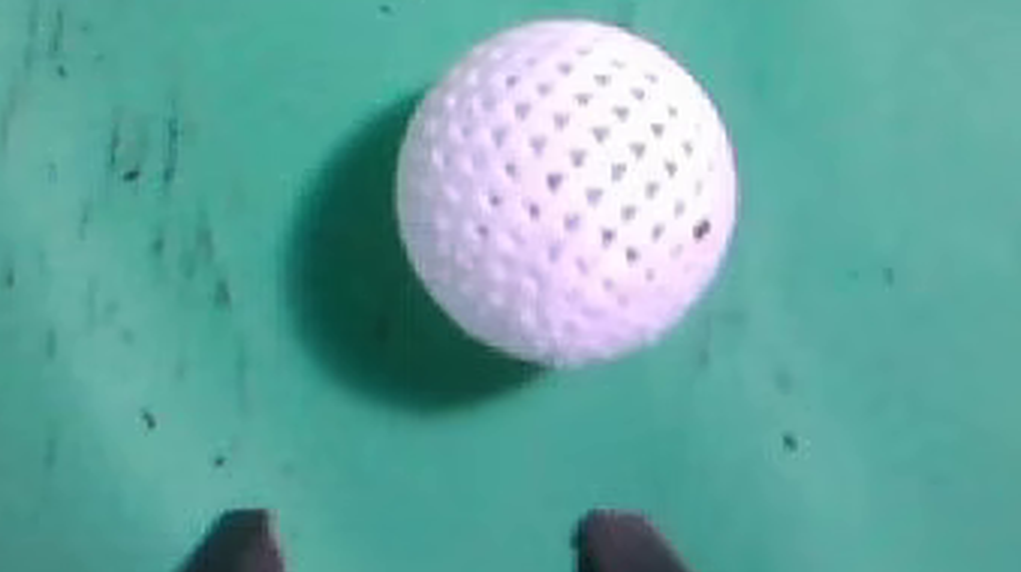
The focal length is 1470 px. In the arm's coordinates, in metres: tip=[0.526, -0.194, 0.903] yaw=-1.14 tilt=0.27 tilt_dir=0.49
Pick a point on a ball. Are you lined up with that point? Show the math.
Ball: at (567, 185)
Where the gripper would land: (416, 287)
Gap right in the image: about 0.017 m
Gap up in the image: about 0.020 m
Image right, in the arm's axes = (cos(yaw), sin(yaw)) = (cos(-1.14), sin(-1.14)) = (0.418, -0.909)
Image up, in the arm's axes = (-sin(yaw), cos(yaw)) = (0.909, 0.418)
Move = gap right * image right + gap up * image up = 0.017 * (0.418, -0.909) + 0.020 * (0.909, 0.418) = (0.025, -0.007) m
Goal = tip + move = (0.526, -0.194) + (0.025, -0.007) = (0.551, -0.201) m
Distance to move = sqrt(0.025^2 + (-0.007)^2) = 0.026 m
Lined up (within 0.02 m)? 0.026 >= 0.02, so no
